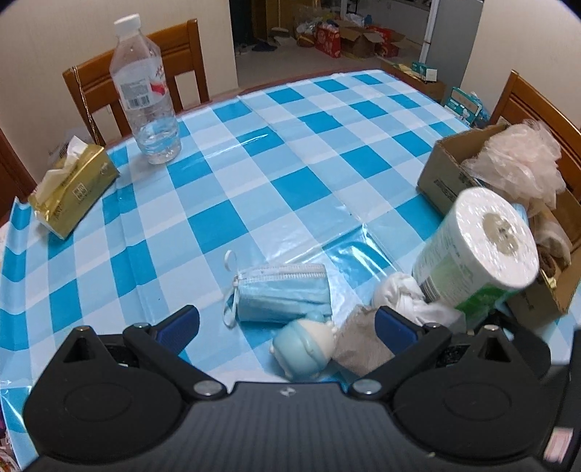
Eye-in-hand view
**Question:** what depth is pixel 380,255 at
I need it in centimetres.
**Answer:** ~27.4 cm.

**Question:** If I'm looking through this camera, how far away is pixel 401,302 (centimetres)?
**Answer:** ~21.9 cm.

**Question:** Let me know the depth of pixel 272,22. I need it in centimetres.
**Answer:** ~256.8 cm.

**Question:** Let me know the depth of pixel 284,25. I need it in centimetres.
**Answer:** ~263.3 cm.

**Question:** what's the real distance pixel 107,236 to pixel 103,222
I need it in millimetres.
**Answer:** ~29 mm.

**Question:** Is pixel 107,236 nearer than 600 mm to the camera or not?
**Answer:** Yep.

